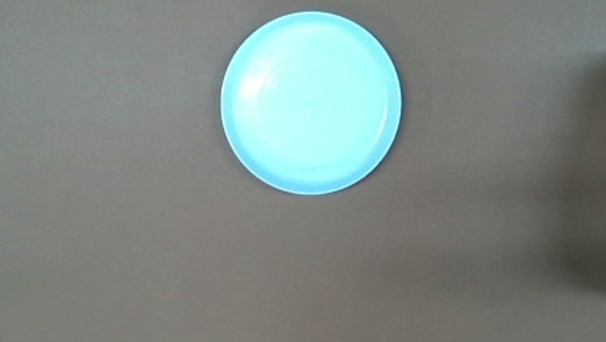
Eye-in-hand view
The light blue plate is roughly 0.185 metres across.
From the viewpoint of this photo, the light blue plate is 0.587 metres away.
